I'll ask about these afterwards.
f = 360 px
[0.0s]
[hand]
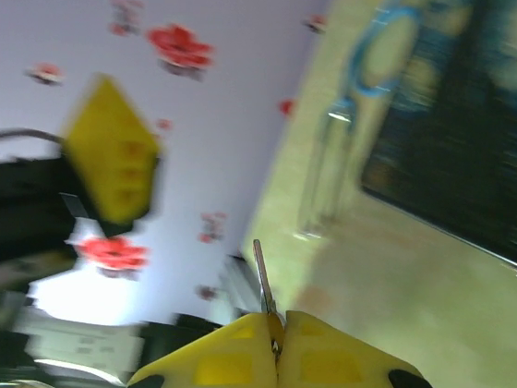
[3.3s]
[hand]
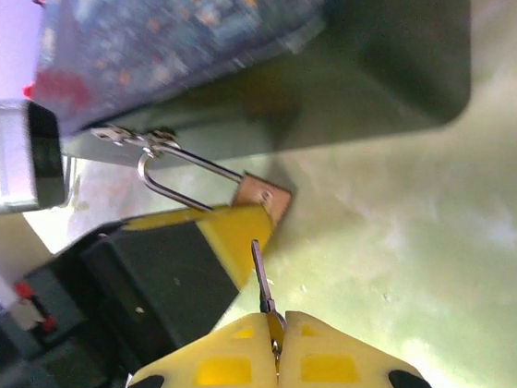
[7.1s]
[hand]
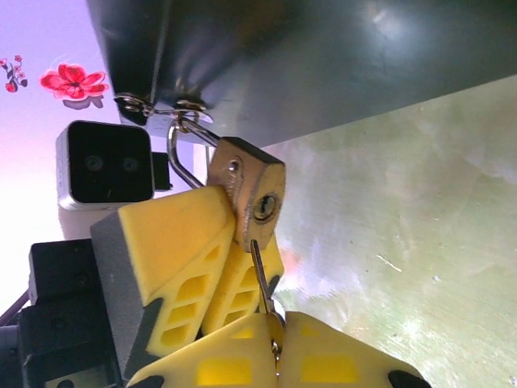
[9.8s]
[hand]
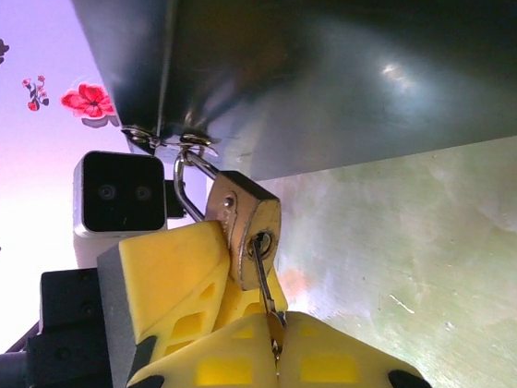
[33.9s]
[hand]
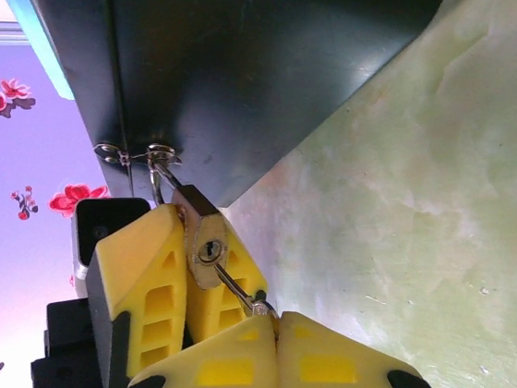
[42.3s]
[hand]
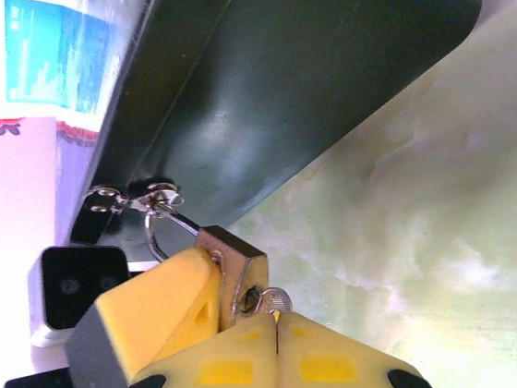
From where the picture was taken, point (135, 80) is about 4 inches away.
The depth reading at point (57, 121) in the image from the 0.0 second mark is 25 inches.
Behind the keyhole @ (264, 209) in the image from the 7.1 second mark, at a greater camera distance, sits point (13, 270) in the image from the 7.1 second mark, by 23 inches.
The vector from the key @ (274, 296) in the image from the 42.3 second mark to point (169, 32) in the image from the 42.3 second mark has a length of 3 inches.
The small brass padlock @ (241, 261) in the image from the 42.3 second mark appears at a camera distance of 4 inches.
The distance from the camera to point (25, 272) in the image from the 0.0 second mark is 7 inches.
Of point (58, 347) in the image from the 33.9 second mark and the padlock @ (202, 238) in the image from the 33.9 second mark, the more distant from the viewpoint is point (58, 347) in the image from the 33.9 second mark.
